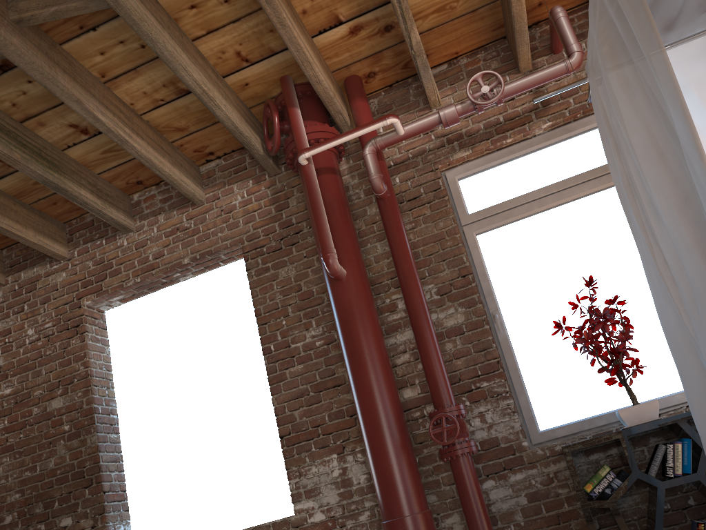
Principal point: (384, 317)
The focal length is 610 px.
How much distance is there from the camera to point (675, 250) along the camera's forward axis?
181 centimetres

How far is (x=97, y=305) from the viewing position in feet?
14.7

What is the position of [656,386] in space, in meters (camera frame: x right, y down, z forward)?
(1.47, 0.37, 3.27)

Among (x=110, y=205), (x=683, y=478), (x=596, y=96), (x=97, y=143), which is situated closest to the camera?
(x=596, y=96)

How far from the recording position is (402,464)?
3180mm

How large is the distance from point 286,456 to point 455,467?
1098mm

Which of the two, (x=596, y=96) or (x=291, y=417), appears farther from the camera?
(x=291, y=417)

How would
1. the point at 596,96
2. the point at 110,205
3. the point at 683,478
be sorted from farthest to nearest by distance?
the point at 110,205, the point at 683,478, the point at 596,96

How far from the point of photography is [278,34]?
3.11m

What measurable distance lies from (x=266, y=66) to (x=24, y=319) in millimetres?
2612

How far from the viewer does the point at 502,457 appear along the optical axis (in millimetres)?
3326

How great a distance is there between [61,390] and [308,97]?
2633 millimetres

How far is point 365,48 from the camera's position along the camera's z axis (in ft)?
12.1

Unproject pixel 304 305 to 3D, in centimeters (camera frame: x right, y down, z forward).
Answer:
(-50, -8, 387)

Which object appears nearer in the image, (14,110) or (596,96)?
(596,96)

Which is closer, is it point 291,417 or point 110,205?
point 291,417

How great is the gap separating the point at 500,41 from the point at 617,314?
1909 mm

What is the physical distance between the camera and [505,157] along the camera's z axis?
3793mm

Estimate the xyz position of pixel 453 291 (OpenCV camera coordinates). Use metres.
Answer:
(0.42, -0.16, 3.62)

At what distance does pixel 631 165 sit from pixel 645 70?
0.34m

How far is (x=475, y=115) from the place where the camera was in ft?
12.6

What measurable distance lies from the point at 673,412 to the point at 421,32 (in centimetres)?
261

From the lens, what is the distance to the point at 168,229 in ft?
14.2
